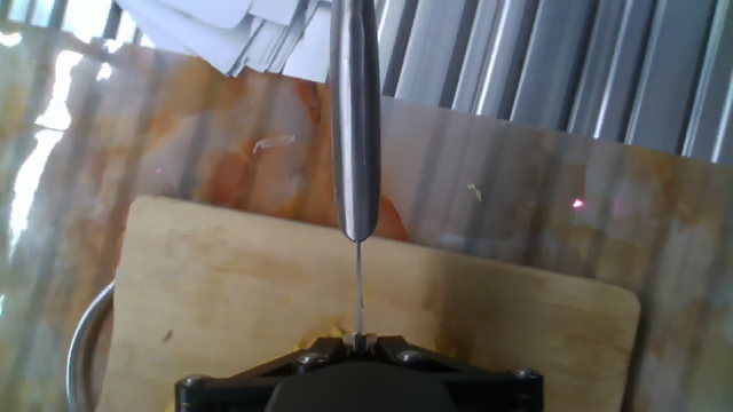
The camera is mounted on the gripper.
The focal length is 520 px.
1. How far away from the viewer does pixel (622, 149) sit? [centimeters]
35.0 cm.
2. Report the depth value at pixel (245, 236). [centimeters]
33.9 cm.
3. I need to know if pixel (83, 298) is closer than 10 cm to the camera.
No.
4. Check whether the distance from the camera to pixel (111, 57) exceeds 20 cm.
Yes.
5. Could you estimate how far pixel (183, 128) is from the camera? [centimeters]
36.1 cm.
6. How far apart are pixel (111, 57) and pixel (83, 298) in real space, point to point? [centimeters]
16.9 cm.
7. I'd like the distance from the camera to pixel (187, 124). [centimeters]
36.1 cm.
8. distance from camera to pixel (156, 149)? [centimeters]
36.1 cm.
